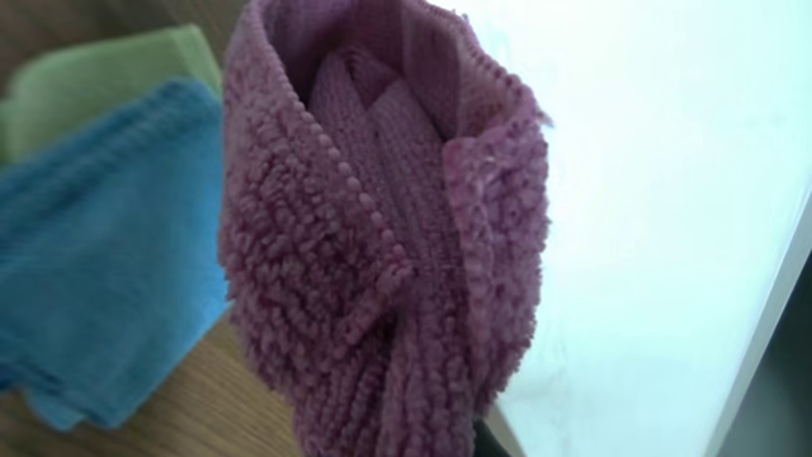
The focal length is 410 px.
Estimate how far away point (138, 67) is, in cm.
20.7
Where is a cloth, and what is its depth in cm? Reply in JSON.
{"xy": [114, 283], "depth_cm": 17.8}
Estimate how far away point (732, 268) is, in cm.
35.5
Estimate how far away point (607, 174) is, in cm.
33.2
